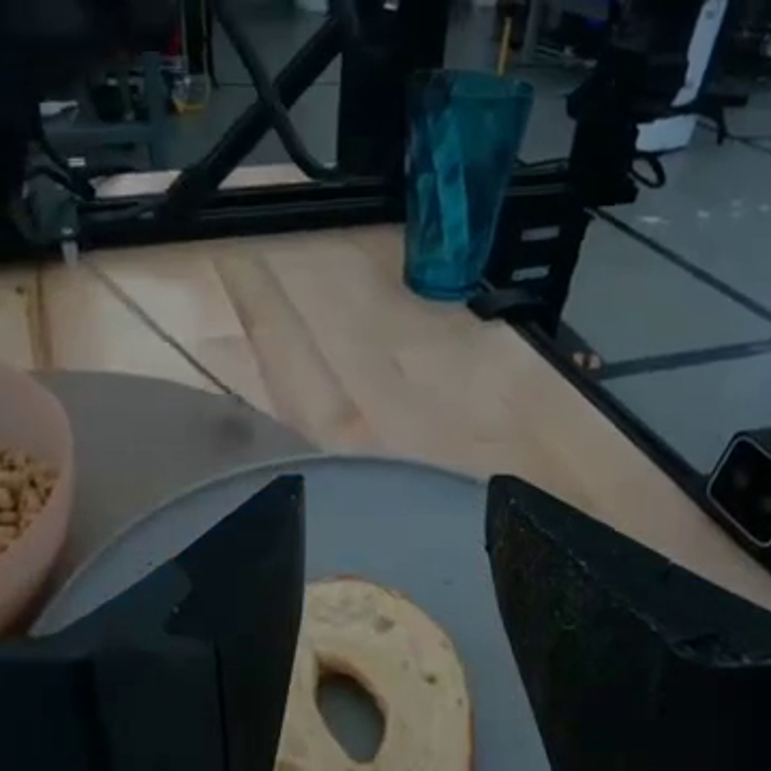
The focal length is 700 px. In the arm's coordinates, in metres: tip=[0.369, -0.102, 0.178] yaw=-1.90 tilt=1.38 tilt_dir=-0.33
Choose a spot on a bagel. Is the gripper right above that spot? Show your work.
Bagel: at (373, 675)
Where the gripper would land: below the picture
Offset right in the picture ≈ 0.006 m
Offset up in the picture ≈ 0.088 m
Picture right, in the arm's axes = (cos(yaw), sin(yaw)) = (cos(-1.90), sin(-1.90)) = (-0.323, -0.946)
Picture up, in the arm's axes = (-sin(yaw), cos(yaw)) = (0.946, -0.323)
Move = offset right × picture right + offset up × picture up = 0.006 × (-0.323, -0.946) + 0.088 × (0.946, -0.323) = (0.081, -0.034) m
Target = tip + move = (0.369, -0.102) + (0.081, -0.034) = (0.450, -0.136) m
Distance to move = √(0.081² + (-0.034)²) = 0.088 m
Lined up (within 0.02 m)? 0.088 ≥ 0.02, so no
